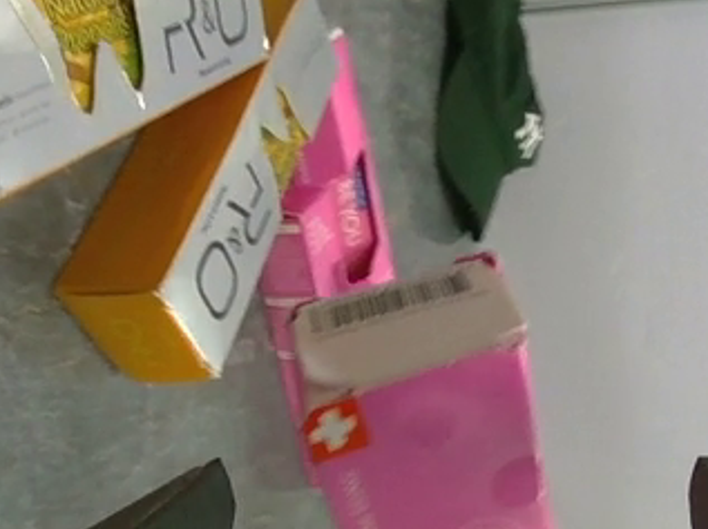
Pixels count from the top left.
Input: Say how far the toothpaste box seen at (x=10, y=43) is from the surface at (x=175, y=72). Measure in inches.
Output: ~2.9 inches
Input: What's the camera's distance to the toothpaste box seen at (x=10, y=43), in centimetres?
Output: ~23.3 centimetres
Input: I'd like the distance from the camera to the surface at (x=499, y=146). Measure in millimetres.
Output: ~780 millimetres
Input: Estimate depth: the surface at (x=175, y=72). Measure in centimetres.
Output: ~30.1 centimetres
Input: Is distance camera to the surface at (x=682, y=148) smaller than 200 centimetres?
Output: yes
